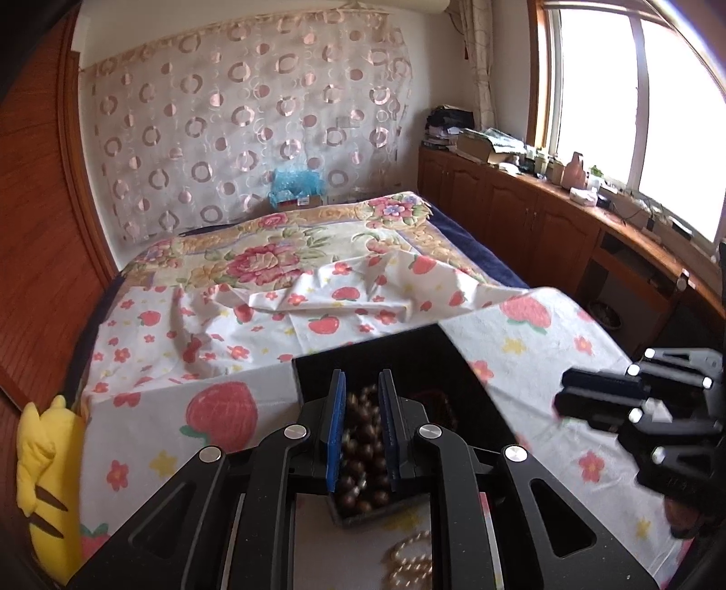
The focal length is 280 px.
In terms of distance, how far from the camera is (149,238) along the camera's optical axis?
154.3cm

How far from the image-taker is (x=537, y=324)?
311 millimetres

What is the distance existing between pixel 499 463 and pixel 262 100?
2.002 m

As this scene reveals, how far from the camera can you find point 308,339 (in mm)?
651

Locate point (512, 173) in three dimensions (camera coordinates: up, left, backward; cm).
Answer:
(75.6, -84.0, -126.5)

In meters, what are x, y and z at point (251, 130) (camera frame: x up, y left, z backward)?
(1.160, 0.725, -1.447)

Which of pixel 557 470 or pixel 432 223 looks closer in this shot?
pixel 557 470

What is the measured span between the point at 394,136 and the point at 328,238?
1.271 m

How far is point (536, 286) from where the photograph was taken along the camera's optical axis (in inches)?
50.95

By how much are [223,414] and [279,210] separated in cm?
163.3

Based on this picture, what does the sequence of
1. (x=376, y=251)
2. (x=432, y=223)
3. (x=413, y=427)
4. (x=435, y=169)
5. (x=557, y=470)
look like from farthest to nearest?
1. (x=435, y=169)
2. (x=432, y=223)
3. (x=376, y=251)
4. (x=557, y=470)
5. (x=413, y=427)

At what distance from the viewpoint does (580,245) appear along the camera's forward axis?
3.176ft

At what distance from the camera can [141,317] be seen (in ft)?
2.143

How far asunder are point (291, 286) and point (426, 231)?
629mm

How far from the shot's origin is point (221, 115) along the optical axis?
1290mm

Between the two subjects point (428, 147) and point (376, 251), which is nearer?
point (376, 251)

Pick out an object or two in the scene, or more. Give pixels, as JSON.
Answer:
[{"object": "pearl strand", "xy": [410, 563]}]

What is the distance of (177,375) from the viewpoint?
51.3cm
